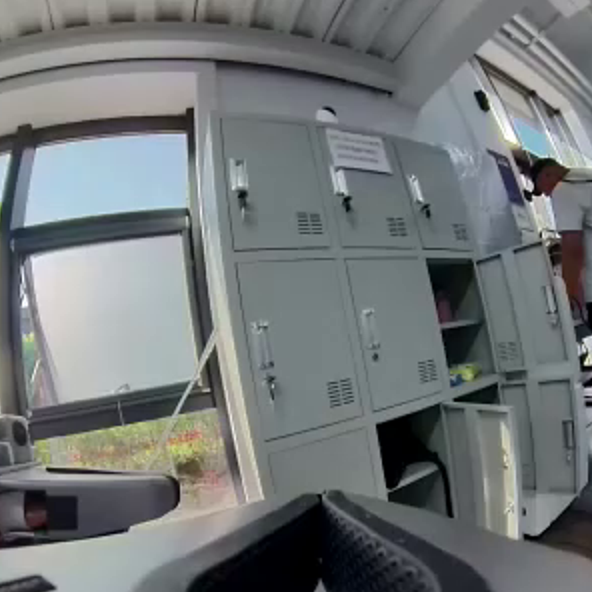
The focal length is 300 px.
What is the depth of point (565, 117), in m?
3.755
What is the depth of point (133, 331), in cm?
124.4
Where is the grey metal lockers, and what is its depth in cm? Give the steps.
Pixel: (321, 309)
Edges: (286, 260), (311, 428)
Size in the image = sqrt((311 - 286)^2 + (428 - 260)^2) = 170 px
Actual size: about 41.6 cm
Depth = focal length * actual size / size in the image = 300 * 41.6 / 170 = 73.4 cm
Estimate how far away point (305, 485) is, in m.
0.681
